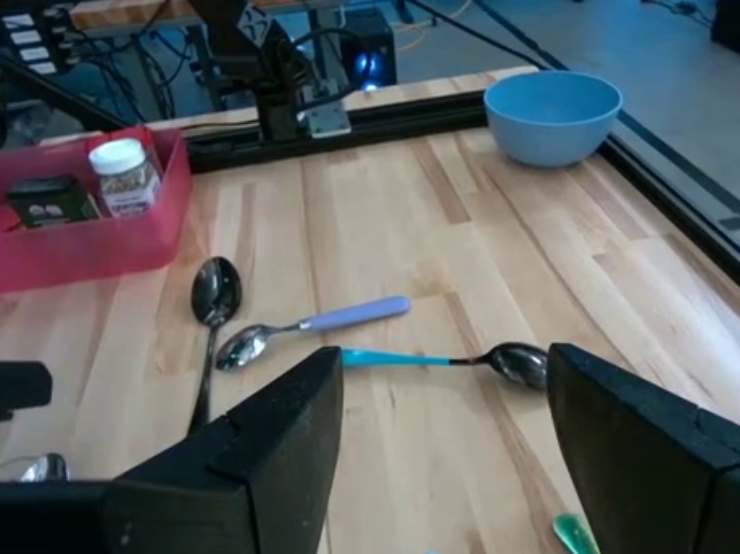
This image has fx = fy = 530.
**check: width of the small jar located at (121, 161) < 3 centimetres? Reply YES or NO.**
NO

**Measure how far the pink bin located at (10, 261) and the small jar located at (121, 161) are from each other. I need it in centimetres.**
14 centimetres

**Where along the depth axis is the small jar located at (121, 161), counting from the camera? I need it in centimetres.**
47 centimetres

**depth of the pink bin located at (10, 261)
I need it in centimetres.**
48 centimetres

